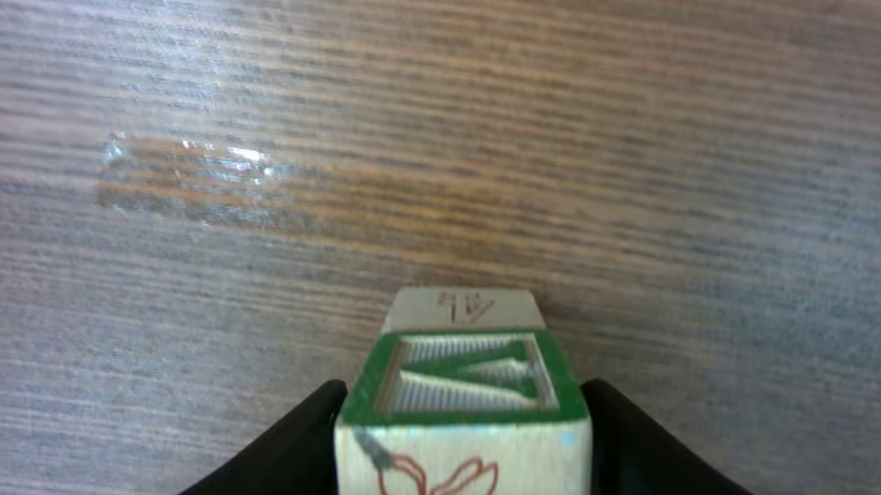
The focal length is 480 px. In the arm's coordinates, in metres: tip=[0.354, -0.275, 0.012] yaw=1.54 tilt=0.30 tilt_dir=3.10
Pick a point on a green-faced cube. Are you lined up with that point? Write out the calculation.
Green-faced cube: at (463, 421)
Spot straight below the gripper: (466, 360)
Error right in the image ≈ 0.000 m
Error up in the image ≈ 0.013 m, ignoring height (the point only appears below the landing spot because of the viewpoint)
Image right, in the arm's axes = (cos(yaw), sin(yaw)) = (cos(1.54), sin(1.54)) = (0.031, 1.000)
Image up, in the arm's axes = (-sin(yaw), cos(yaw)) = (-1.000, 0.031)
Move = error right × image right + error up × image up = 0.000 × (0.031, 1.000) + 0.013 × (-1.000, 0.031) = (-0.013, 0.000) m
Target = tip + move = (0.354, -0.275) + (-0.013, 0.000) = (0.341, -0.275) m
Distance to move = √((-0.013)² + 0.000²) = 0.013 m
Lined up (within 0.02 m)? 0.013 < 0.02, so yes
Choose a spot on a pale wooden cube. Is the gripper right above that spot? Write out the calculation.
Pale wooden cube: at (431, 308)
Spot straight below the gripper: (466, 360)
Error right in the image ≈ -0.008 m
Error up in the image ≈ 0.018 m
Image right, in the arm's axes = (cos(yaw), sin(yaw)) = (cos(1.54), sin(1.54)) = (0.031, 1.000)
Image up, in the arm's axes = (-sin(yaw), cos(yaw)) = (-1.000, 0.031)
Move = error right × image right + error up × image up = -0.008 × (0.031, 1.000) + 0.018 × (-1.000, 0.031) = (-0.018, -0.007) m
Target = tip + move = (0.354, -0.275) + (-0.018, -0.007) = (0.336, -0.282) m
Distance to move = √((-0.018)² + (-0.007)²) = 0.019 m
Lined up (within 0.02 m)? 0.019 < 0.02, so yes
